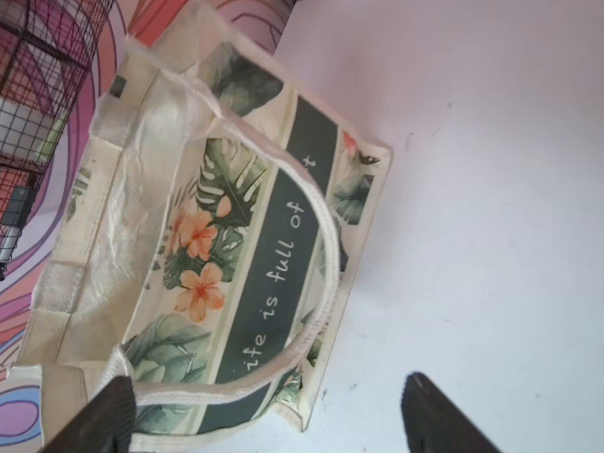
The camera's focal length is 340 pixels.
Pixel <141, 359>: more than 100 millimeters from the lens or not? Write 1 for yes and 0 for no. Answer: 1
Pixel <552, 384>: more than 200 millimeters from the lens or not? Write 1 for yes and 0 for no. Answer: 1
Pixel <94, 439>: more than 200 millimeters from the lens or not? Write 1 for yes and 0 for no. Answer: 0
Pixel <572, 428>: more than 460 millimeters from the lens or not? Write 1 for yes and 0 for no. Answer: 0
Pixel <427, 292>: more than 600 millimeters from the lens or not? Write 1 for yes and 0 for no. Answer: 0
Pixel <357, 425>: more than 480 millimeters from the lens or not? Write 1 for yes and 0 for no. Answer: 0
